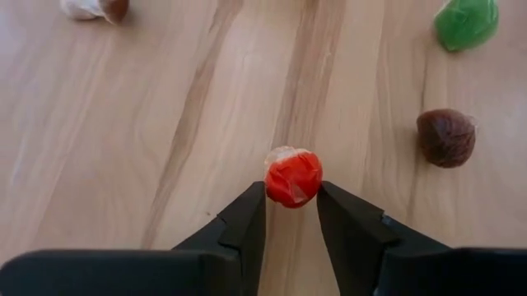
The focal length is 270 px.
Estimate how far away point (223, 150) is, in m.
0.129
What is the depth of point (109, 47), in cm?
14.1
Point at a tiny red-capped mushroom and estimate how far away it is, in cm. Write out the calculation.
Location: (292, 176)
Endpoints: (293, 147), (293, 208)
Apparent span = 208 - 147 = 61 px
Actual span ~ 2.3 cm
Depth = focal length * actual span / apparent span = 270 * 2.3 / 61 = 10.2 cm
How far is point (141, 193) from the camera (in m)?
0.122
